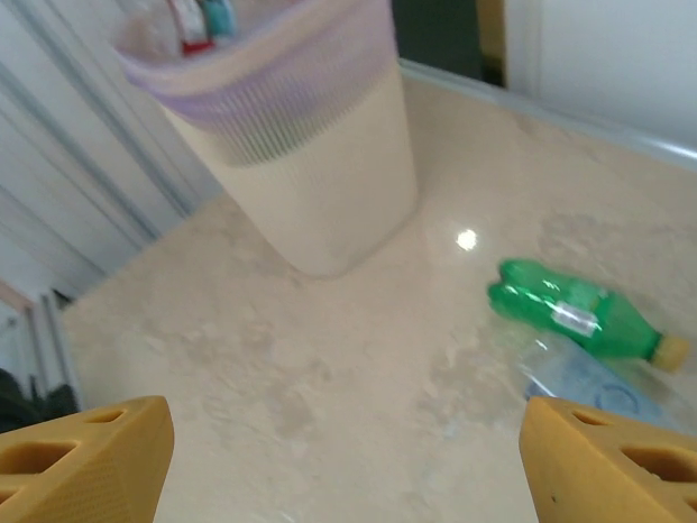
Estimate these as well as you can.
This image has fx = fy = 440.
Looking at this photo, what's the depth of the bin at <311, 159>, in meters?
Approx. 0.416 meters.
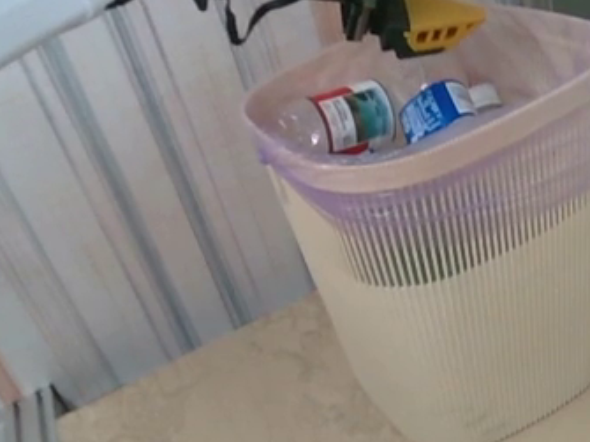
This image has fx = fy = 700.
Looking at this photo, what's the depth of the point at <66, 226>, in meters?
Approx. 0.775 meters.
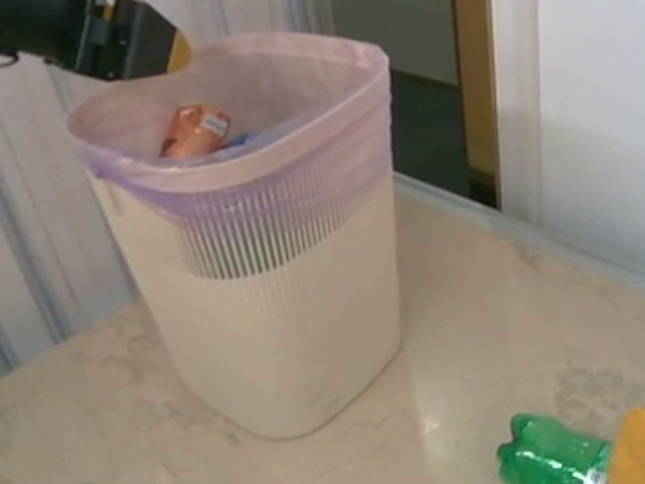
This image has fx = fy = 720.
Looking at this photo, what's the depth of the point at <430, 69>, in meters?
Approx. 2.908 meters.
